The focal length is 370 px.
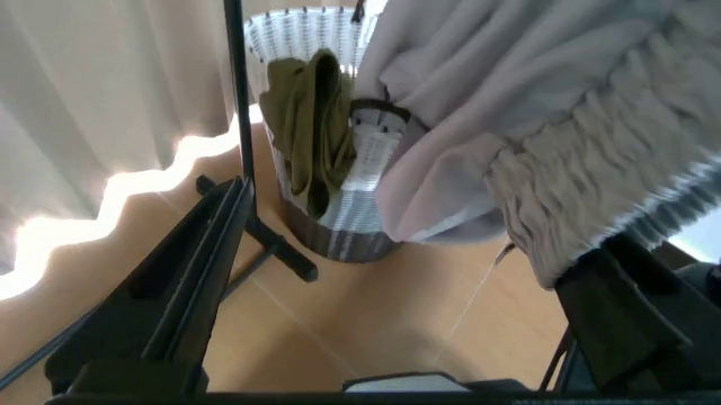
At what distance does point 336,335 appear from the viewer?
31.50 inches

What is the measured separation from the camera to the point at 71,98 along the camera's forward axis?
67.3 cm

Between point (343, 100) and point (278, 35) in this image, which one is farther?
point (278, 35)

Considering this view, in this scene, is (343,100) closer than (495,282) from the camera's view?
Yes

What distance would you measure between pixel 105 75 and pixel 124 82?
0.129ft

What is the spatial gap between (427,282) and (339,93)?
1.893 feet

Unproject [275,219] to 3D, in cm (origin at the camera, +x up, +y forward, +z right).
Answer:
(-4.4, 92.8, -20.6)

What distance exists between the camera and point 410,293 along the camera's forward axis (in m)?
0.896

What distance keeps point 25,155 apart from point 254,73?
1.498ft

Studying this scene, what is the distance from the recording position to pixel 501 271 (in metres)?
0.991

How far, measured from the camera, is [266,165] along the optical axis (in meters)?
1.014

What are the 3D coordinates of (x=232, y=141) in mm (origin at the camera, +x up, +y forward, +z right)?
(177, 1052, -357)

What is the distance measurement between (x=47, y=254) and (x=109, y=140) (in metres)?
0.279

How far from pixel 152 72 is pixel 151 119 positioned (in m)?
0.112

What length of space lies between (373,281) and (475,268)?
291mm

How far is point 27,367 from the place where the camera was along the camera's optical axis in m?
0.659

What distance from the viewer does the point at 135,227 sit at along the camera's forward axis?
840 mm

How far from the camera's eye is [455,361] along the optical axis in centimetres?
82.9

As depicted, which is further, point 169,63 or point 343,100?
point 169,63

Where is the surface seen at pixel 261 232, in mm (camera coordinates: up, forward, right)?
(-71, 873, -226)

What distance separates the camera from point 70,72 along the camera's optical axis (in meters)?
0.646

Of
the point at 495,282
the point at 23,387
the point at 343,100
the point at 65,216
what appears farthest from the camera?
the point at 495,282

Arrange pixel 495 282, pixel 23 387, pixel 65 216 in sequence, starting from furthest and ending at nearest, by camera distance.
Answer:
pixel 495 282 > pixel 65 216 > pixel 23 387
